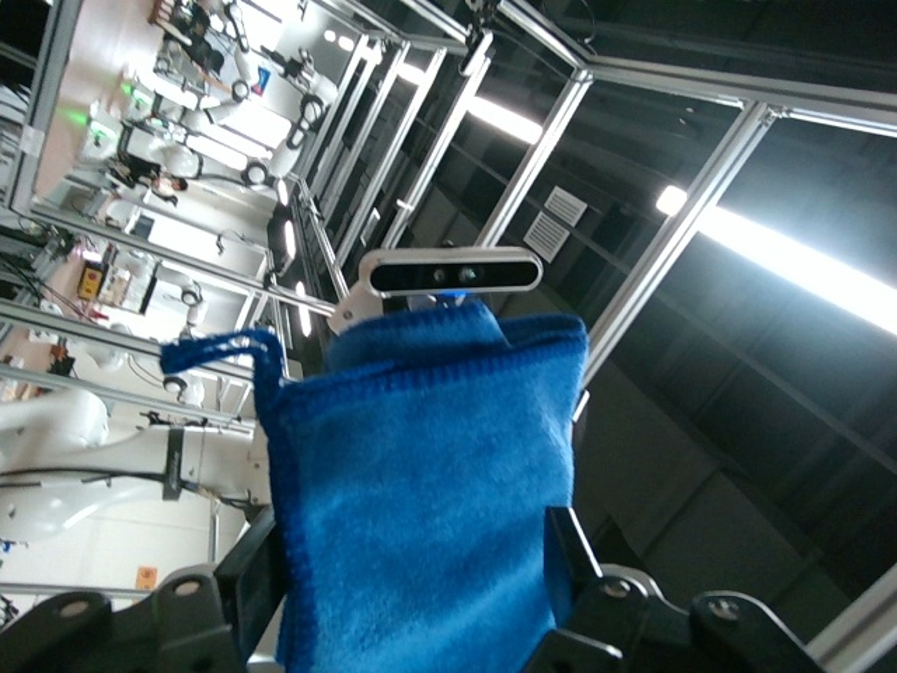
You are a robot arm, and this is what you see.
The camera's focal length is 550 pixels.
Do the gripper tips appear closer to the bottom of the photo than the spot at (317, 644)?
no
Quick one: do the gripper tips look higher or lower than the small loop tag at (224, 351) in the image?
lower
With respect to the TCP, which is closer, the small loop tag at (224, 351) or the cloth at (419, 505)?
cloth
